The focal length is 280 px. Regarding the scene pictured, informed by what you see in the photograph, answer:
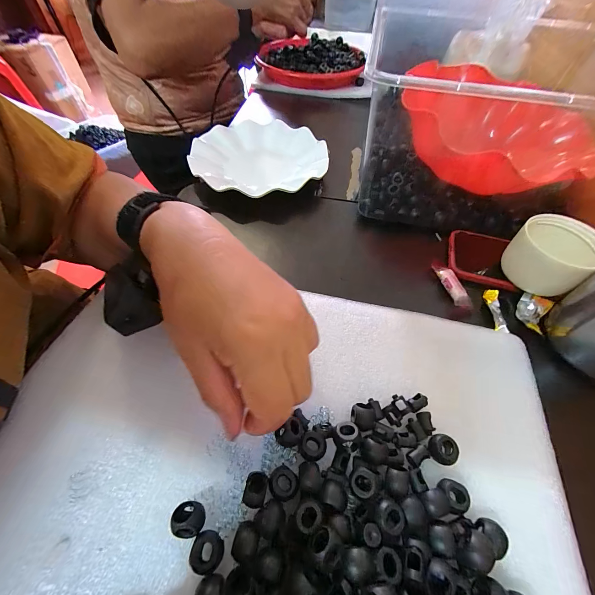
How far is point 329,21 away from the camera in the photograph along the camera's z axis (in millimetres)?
888

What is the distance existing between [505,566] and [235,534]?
15.3cm

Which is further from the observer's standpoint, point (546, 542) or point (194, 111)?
point (194, 111)

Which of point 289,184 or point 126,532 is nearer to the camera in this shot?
point 126,532

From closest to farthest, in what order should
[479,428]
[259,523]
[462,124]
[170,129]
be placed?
[259,523], [479,428], [462,124], [170,129]

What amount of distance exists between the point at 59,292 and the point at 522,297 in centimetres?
47.4

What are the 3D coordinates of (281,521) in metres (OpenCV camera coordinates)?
(-0.009, 0.125, 0.158)

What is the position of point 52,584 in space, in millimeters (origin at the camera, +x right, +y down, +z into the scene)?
(-129, 151, 149)

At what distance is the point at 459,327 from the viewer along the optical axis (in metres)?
0.249

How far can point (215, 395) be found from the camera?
15.6 centimetres

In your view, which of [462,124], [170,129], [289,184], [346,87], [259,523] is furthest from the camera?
[170,129]

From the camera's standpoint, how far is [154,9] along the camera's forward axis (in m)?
0.395

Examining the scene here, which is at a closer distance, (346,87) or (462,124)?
(462,124)

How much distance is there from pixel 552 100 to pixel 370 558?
1.077 feet

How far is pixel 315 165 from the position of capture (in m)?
0.377

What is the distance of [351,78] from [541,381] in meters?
0.585

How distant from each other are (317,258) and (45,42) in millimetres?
2278

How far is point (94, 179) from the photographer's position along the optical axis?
243 millimetres

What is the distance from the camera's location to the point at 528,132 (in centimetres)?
38.2

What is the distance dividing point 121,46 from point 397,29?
1.727 feet

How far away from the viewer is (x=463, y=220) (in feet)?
1.101

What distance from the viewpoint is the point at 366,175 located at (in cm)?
35.3

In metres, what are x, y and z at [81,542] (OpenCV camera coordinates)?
(-0.122, 0.138, 0.159)
